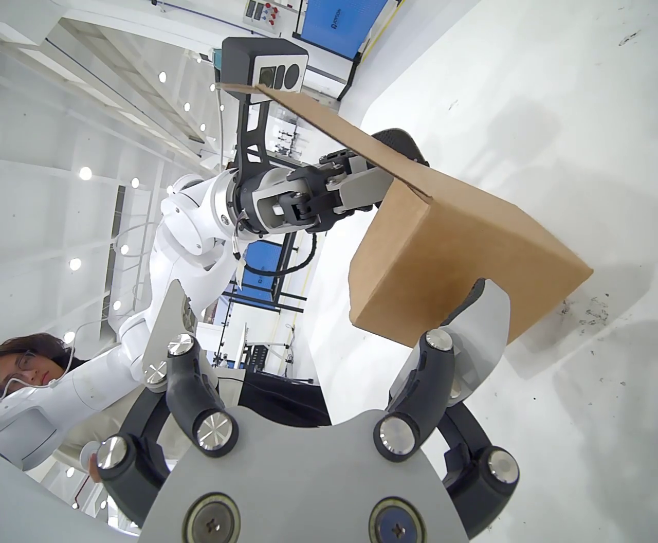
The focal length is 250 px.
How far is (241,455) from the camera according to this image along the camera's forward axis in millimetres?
54

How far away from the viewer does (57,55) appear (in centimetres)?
233.8

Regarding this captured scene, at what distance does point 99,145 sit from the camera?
347.2 centimetres

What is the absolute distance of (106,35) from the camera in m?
2.599

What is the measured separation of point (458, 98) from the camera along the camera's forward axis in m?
0.267

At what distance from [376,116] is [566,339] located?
54.1 centimetres

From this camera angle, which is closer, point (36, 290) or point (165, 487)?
point (165, 487)

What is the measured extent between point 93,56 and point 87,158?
131.7cm

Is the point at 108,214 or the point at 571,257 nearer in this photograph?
the point at 571,257

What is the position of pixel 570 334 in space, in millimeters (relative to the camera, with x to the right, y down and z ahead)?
(143, 39, 124)

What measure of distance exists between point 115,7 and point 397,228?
4.164m

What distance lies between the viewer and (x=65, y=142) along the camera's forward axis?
300.2 cm

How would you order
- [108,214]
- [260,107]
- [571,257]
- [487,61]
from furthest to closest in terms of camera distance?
[108,214] → [487,61] → [260,107] → [571,257]

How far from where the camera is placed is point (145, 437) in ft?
0.231

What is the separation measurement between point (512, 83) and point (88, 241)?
5214 millimetres

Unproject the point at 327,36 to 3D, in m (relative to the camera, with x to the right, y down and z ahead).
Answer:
(0.184, -2.831, 2.897)

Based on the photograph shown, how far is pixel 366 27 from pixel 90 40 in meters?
3.265

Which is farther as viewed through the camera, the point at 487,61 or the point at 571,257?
the point at 487,61

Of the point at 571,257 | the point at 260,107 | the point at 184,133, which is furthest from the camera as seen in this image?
the point at 184,133

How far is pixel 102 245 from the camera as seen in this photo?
4.046 metres

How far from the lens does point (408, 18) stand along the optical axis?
198.4 centimetres

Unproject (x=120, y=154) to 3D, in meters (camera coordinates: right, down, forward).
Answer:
(-3.080, -1.768, 3.842)

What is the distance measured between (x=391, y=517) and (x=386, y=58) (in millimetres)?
3092
